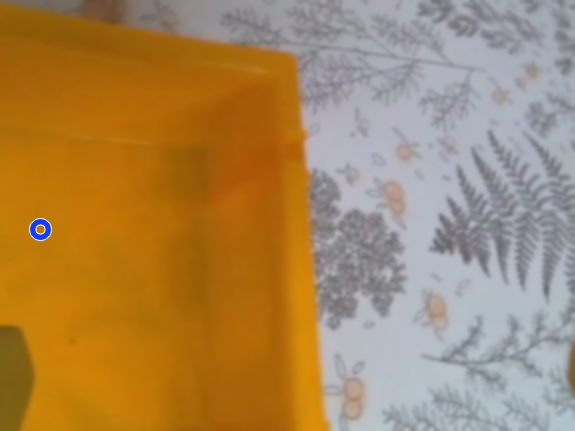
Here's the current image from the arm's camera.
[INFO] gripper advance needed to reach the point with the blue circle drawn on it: 4 inches.
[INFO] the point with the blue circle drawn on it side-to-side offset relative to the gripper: 4 inches left.
